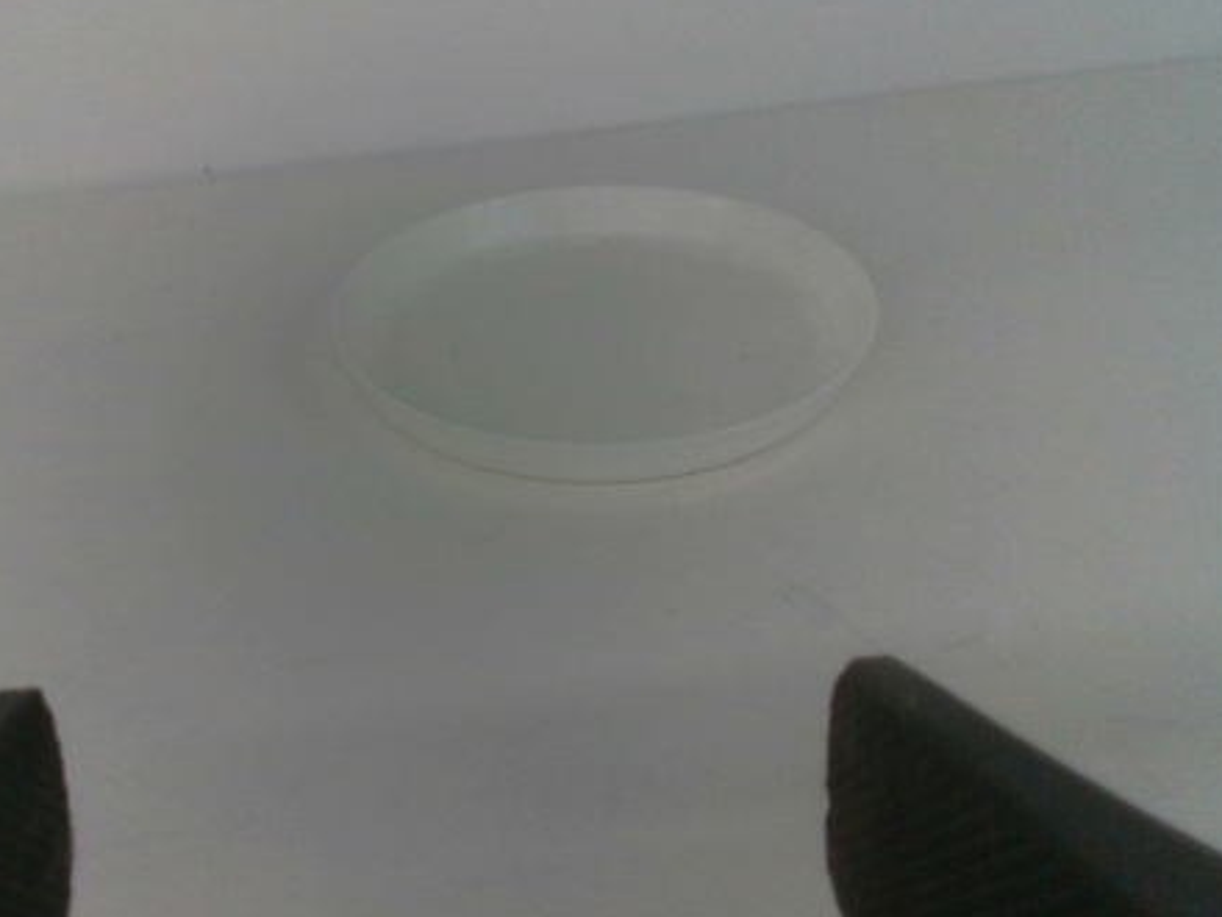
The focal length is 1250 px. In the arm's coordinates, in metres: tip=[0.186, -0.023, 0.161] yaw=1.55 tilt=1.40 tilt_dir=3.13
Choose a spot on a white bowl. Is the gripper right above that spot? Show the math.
White bowl: at (606, 329)
Going straight down, the gripper lands: below the image
Offset right in the image ≈ 0.060 m
Offset up in the image ≈ 0.321 m
Image right, in the arm's axes = (cos(yaw), sin(yaw)) = (cos(1.55), sin(1.55)) = (0.021, 1.000)
Image up, in the arm's axes = (-sin(yaw), cos(yaw)) = (-1.000, 0.021)
Move = offset right * image right + offset up * image up = 0.060 * (0.021, 1.000) + 0.321 * (-1.000, 0.021) = (-0.320, 0.067) m
Goal = tip + move = (0.186, -0.023) + (-0.320, 0.067) = (-0.134, 0.044) m
Length of the move = sqrt((-0.320)^2 + 0.067^2) = 0.327 m
Lined up (within 0.02 m)? 0.327 >= 0.02, so no
